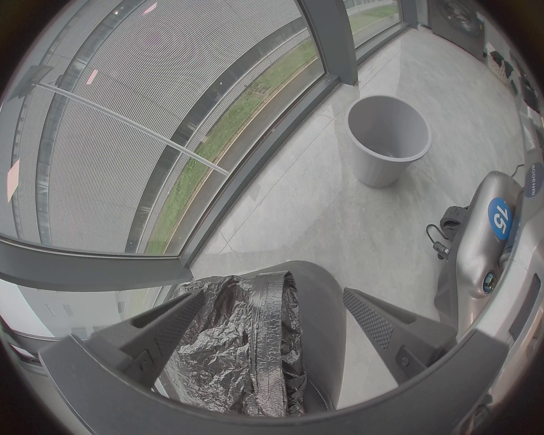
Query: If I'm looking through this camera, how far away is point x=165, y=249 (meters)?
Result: 0.697 m
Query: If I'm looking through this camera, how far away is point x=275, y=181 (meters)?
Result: 0.641 m
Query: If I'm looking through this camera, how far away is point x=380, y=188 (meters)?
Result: 0.452 m
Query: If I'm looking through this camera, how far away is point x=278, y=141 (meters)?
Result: 0.633 m
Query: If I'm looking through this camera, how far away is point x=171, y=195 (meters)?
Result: 0.555 m
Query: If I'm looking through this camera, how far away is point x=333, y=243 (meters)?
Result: 0.503 m
